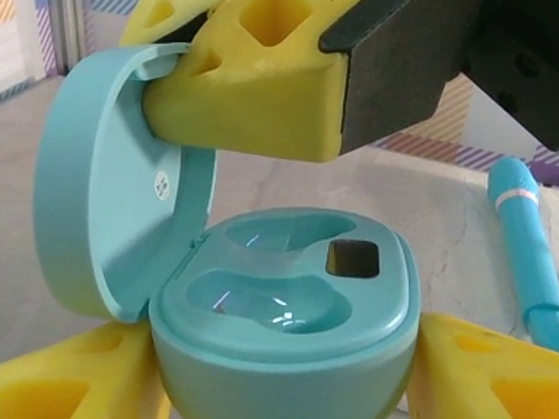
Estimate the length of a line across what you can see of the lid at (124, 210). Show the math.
True size ≈ 3.8 cm
Opposite edges: (124, 48), (124, 320)
Size in the image = 320 - 48 = 272 px
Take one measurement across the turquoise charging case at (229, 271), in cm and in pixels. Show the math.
True size ≈ 5.8 cm
Opposite edges: (50, 112), (387, 412)
Size in the image = √((387 - 50)² + (412 - 112)²) = 451 px
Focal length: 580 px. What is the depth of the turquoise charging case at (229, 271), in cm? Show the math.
Distance from the camera = focal length · true size / size in the image = 580 · 5.8 / 451 = 7.5 cm
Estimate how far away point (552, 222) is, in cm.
55.2
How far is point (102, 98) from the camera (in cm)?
7.0
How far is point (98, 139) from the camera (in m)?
0.067
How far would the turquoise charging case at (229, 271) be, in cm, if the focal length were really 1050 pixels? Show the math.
Distance from the camera = focal length · true size / size in the image = 1050 · 5.8 / 451 = 13.5 cm
